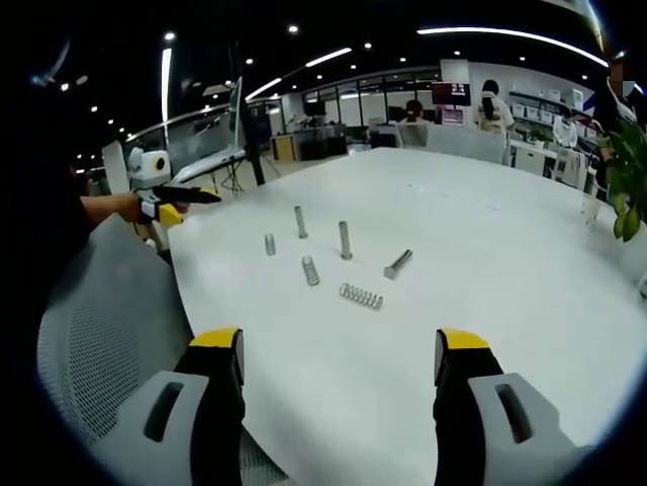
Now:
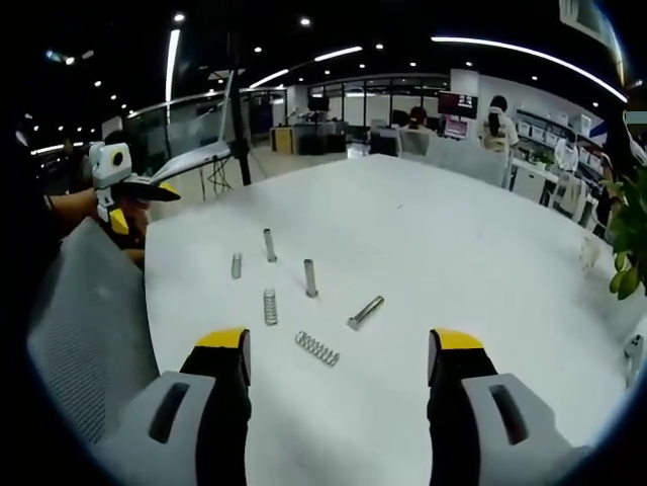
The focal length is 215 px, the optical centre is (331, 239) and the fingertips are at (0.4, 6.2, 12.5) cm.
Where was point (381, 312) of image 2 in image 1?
[412, 262]
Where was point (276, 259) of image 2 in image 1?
[307, 236]
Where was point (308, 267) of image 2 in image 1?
[343, 230]
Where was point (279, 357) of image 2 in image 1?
[326, 310]
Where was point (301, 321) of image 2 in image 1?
[341, 278]
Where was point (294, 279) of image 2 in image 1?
[328, 248]
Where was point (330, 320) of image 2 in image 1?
[367, 274]
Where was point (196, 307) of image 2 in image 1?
[236, 282]
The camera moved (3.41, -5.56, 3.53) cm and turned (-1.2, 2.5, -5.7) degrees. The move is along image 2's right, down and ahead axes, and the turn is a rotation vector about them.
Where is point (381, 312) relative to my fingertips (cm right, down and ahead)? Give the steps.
Match in image 1: (412, 262)
Lens distortion: small
With the camera's turn undone = (412, 262) rotated by (1.2, -2.5, 5.7) degrees = (399, 264)
Disparity in y = 264 - 312 = -48 px
Pixels from centre = 264 - 239 = 25 px
Depth = (focal length × move down - pixels from centre × move ahead) / disparity = (215 × (-5.56) - 25 × 3.53) / (-48) = (-1195.4 - 88.25) / (-48) = -1283.65 / (-48) = 26.7 cm
Right of the camera ≈ 6.6 cm
Down from the camera ≈ 9.6 cm
Offset = (right, down, depth) - fingertips = (6.6, 9.6, 26.7) - (0.4, 6.2, 12.5) = (6.2, 3.4, 14.2) cm
Is that point where the fingertips would close? no
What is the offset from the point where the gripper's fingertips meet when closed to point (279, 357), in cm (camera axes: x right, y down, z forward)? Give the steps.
Match in image 1: (326, 310)
Lens distortion: too large to triangulate
Depth by eye ≈ 20.9 cm
Right of the camera ≈ -5.8 cm
Down from the camera ≈ 13.2 cm
Offset = (right, down, depth) - fingertips = (-5.8, 13.2, 20.9) - (0.4, 6.2, 12.5) = (-6.2, 7.0, 8.4) cm
Is that point where the fingertips would close? no
